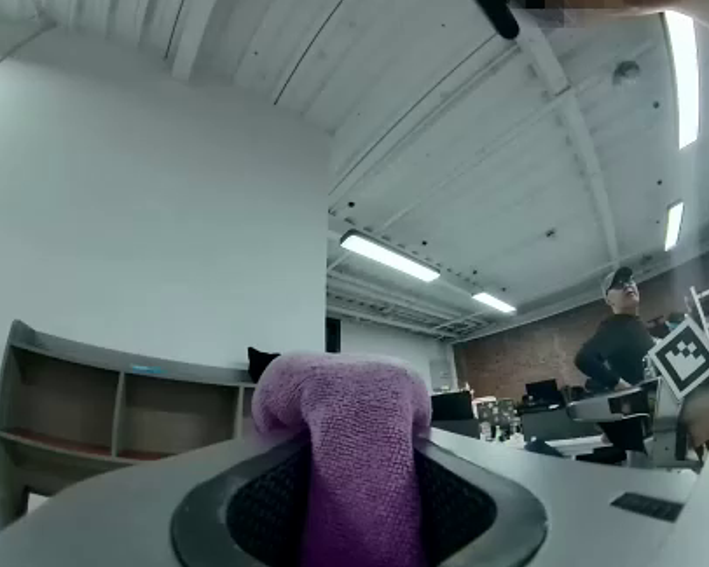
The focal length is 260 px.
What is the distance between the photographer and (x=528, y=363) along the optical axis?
4.464m

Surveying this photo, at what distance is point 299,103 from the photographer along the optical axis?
1509 mm

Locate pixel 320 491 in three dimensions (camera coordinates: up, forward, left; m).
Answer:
(-0.076, 0.081, 0.013)

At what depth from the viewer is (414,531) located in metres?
0.072

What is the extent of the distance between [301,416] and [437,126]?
205.7 centimetres

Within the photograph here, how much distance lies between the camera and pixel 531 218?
2.531 metres

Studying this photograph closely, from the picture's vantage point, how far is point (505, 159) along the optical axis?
188.8 centimetres

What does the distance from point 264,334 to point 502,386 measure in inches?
211.80

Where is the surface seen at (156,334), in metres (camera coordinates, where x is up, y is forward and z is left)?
(-0.152, 0.685, 0.605)

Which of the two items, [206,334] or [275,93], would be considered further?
[275,93]

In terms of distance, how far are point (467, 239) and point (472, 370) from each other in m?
3.513

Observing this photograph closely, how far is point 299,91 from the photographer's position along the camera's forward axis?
143.3cm

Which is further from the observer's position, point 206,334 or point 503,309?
point 503,309

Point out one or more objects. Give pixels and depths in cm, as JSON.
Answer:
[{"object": "cloth", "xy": [362, 496], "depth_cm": 7.7}]

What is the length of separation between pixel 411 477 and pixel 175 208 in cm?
110.2

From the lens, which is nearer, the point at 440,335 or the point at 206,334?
the point at 206,334

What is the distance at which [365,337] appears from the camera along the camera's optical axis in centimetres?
471.7

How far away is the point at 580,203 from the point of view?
2.258m
